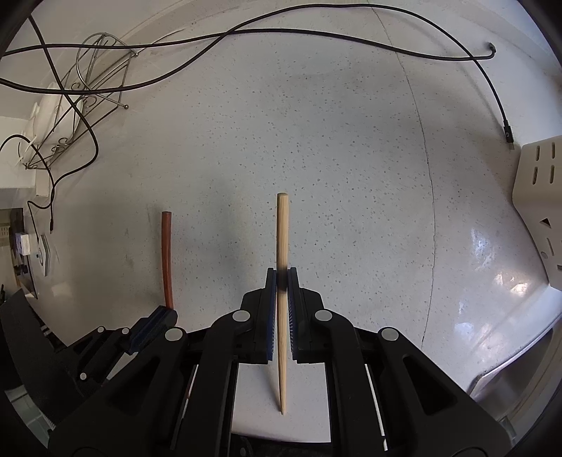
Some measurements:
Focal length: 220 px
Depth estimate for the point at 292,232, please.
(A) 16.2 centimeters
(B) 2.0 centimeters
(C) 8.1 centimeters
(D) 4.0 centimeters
A
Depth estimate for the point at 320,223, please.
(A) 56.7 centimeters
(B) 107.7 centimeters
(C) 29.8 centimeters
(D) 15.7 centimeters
D
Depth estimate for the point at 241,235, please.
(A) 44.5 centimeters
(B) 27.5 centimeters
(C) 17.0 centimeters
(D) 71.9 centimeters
C
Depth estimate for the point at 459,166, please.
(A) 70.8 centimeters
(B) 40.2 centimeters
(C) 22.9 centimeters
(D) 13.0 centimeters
D
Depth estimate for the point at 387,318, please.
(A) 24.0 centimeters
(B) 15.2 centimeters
B
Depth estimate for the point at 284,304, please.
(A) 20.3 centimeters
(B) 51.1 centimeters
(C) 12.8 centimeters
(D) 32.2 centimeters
C
